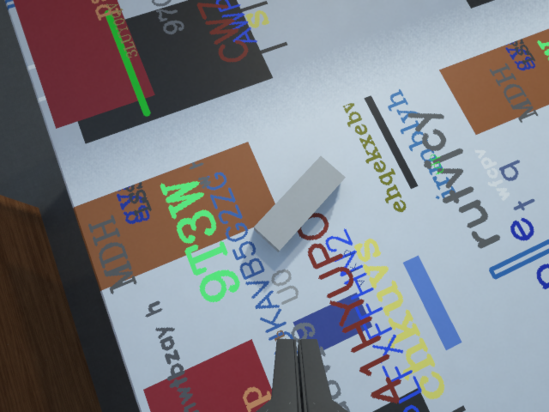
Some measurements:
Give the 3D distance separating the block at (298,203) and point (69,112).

8.3 in.

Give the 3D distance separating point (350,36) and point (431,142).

4.9 in.

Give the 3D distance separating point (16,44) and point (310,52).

43.7 in.

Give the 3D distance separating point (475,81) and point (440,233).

6.0 in.

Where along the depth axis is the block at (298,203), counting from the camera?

10.7 in.

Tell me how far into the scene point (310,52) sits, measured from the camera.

12.6 in.

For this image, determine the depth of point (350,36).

12.8 in.

